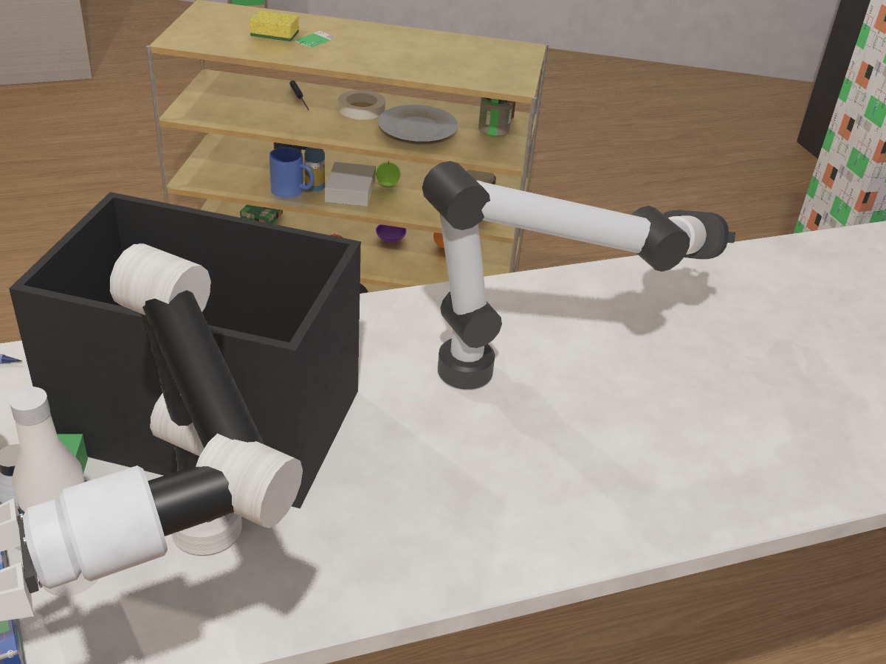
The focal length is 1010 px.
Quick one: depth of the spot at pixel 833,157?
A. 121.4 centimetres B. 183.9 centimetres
B
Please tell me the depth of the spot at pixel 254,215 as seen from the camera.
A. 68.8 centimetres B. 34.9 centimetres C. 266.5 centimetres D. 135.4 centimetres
C
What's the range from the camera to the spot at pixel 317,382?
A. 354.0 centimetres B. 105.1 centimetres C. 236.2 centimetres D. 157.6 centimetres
B
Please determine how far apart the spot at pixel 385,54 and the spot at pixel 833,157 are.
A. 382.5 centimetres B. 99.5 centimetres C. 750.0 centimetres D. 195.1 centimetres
B
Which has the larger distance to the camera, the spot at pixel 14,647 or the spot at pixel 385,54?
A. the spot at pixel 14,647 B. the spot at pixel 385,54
B
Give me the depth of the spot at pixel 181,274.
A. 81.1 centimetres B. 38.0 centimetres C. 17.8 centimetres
A
